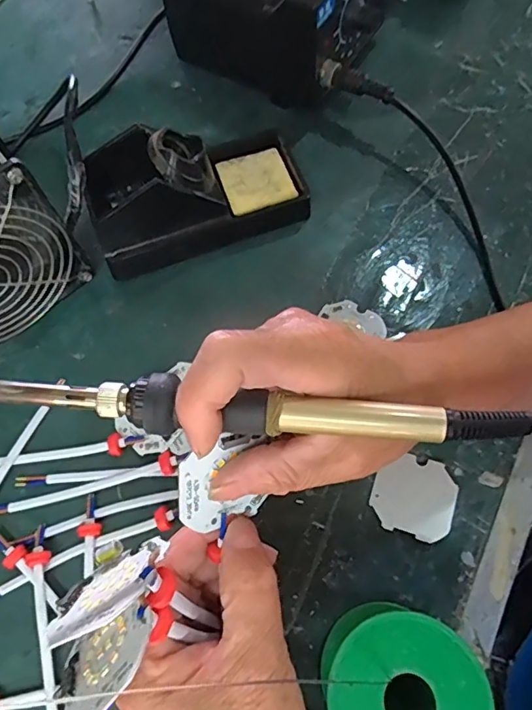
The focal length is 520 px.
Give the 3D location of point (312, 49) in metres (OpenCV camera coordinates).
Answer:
(0.033, -0.218, 0.372)

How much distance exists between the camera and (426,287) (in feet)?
1.21

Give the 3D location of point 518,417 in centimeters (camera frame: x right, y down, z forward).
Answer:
(9.1, 2.3, 18.8)

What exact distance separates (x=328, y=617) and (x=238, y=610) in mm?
119

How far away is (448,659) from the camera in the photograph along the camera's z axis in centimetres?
22.5

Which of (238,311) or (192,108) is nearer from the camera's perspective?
(238,311)

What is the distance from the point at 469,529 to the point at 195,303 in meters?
0.23

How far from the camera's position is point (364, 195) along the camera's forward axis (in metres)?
0.40

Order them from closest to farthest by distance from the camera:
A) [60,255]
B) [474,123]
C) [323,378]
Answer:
[323,378] < [60,255] < [474,123]

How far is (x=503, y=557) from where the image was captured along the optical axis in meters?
0.30

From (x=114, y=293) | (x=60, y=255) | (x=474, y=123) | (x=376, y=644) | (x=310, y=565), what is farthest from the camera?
(x=474, y=123)

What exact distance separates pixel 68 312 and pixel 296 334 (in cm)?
24.0

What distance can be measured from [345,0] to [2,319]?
0.33 meters

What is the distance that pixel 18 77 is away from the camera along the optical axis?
1.495 feet

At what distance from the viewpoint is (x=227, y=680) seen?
0.621 feet

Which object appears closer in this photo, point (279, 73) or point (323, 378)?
point (323, 378)

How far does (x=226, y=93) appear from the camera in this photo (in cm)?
43.7

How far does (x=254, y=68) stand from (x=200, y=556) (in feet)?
1.21

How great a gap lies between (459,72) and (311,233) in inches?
7.91

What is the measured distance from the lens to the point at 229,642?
7.68 inches

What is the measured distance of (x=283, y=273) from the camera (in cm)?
37.2

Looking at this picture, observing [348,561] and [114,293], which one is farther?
[114,293]

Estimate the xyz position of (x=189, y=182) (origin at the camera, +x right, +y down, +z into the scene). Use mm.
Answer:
(-49, -111, 334)
